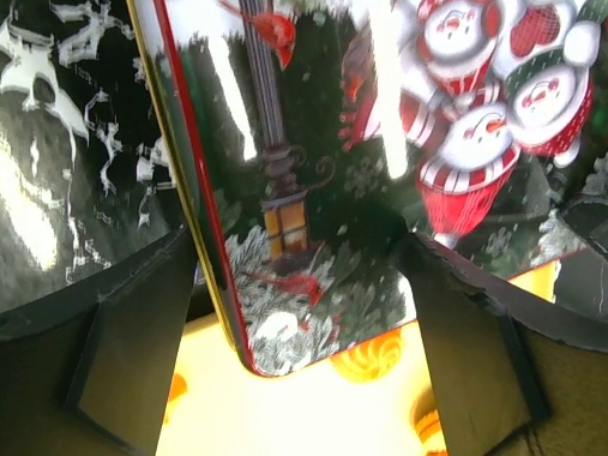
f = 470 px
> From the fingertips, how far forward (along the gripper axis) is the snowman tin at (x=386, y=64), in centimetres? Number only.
2.3
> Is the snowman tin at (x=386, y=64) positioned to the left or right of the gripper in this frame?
right
